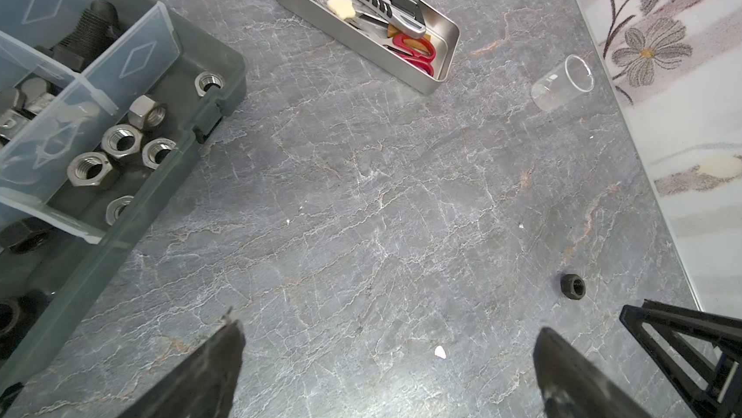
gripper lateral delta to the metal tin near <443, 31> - right by 0.075 meters
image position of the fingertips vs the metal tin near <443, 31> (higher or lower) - lower
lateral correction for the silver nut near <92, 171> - left by 0.215 meters
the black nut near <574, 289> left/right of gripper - right
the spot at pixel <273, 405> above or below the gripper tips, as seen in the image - below
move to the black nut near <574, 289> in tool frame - right by 0.225 meters / down by 0.184 meters / forward by 0.188 meters
